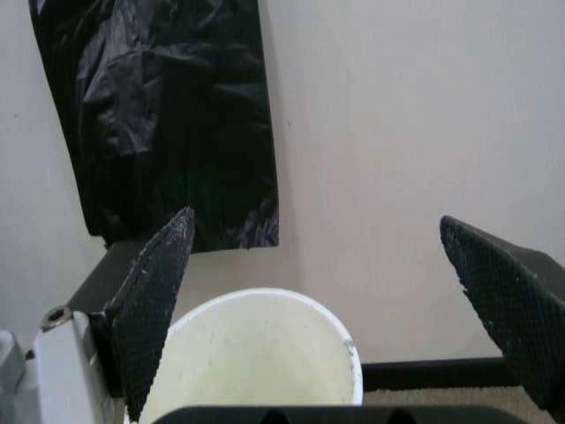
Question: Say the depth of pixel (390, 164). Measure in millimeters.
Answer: Pixel (390, 164) sits about 494 millimetres away.

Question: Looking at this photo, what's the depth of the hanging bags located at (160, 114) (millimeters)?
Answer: About 434 millimetres.

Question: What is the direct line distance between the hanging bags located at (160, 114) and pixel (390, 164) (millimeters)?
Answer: Just about 383 millimetres.

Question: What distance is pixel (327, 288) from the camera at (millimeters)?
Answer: The camera is 563 millimetres from pixel (327, 288).

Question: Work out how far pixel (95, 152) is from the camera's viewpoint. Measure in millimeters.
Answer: 454 millimetres, roughly.

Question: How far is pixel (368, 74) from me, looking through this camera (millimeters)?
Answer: Pixel (368, 74) sits about 460 millimetres away.

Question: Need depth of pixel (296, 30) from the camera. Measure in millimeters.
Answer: It's roughly 451 millimetres from the lens.

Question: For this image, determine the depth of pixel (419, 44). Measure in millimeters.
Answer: Roughly 444 millimetres from the viewpoint.

